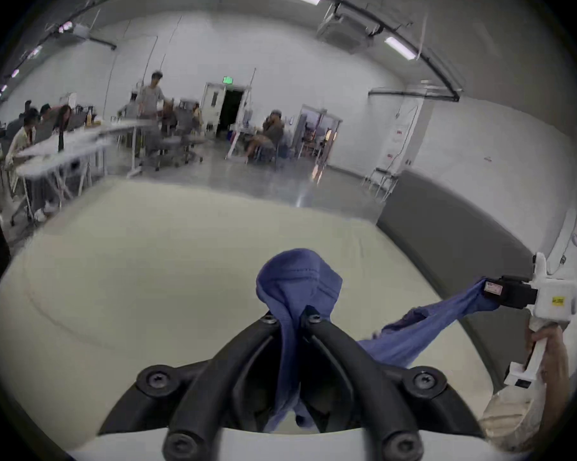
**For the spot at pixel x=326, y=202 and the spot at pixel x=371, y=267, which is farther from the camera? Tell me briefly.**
The farther one is the spot at pixel x=326, y=202.

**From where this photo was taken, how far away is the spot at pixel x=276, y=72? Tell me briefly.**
Close to 470.4 centimeters.

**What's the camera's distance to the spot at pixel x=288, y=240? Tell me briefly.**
78.4 centimeters from the camera.

